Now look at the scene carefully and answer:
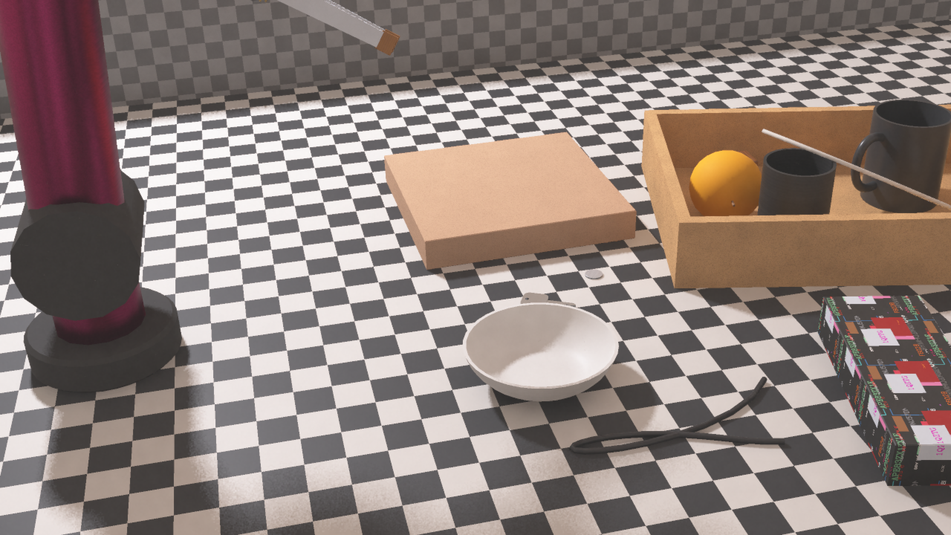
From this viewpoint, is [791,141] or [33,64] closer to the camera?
[33,64]

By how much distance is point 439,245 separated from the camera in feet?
3.81

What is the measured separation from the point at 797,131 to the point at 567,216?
1.138ft

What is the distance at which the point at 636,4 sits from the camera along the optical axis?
5.666 ft

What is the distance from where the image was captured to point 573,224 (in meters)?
1.19

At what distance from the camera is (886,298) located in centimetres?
101.9

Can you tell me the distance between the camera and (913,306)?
3.298 ft

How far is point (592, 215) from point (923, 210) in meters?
0.38

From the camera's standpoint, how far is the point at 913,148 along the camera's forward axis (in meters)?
1.21

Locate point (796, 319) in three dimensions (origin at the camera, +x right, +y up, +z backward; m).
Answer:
(0.310, -0.051, -1.066)

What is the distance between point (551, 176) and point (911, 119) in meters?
0.42

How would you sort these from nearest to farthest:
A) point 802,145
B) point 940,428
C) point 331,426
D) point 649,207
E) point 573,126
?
point 940,428, point 331,426, point 802,145, point 649,207, point 573,126

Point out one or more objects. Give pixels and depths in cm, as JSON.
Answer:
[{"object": "coin", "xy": [594, 274], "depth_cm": 114.9}, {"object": "box", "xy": [894, 382], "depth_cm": 90.5}]

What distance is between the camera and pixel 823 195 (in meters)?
1.11

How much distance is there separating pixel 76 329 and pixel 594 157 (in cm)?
69.1

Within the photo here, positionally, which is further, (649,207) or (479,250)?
(649,207)

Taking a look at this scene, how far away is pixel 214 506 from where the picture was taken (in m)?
0.86

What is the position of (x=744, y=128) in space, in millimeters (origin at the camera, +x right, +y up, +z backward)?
(327, 168, -1344)
